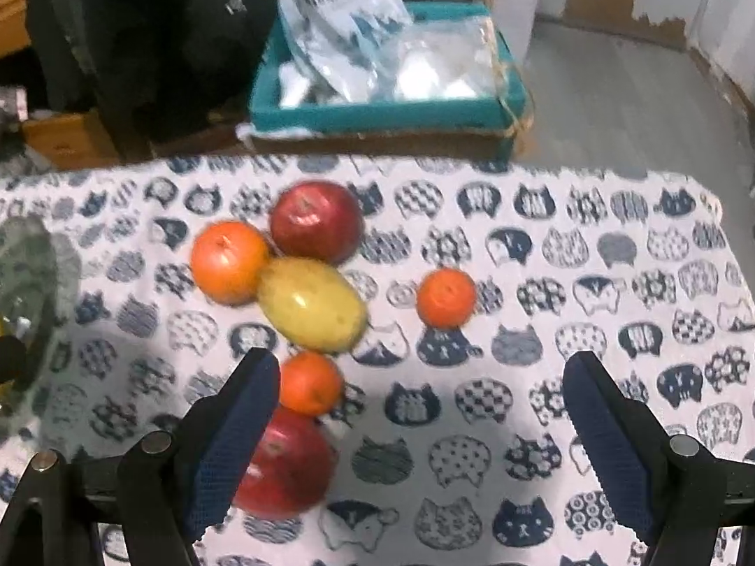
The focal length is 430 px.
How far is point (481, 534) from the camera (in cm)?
22.6
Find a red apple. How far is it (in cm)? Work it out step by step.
Pixel: (318, 216)
Edges: (271, 210), (363, 230)
Span in the image = sqrt((363 - 271)^2 + (230 - 210)^2) = 94 px
True span: about 7.2 cm
Distance = focal length * true span / span in the image = 430 * 7.2 / 94 = 32.9 cm
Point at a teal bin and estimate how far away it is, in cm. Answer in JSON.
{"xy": [484, 112], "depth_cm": 51.5}
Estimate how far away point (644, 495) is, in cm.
6.2
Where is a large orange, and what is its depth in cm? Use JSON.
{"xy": [228, 251], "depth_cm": 29.0}
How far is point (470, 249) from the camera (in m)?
0.360
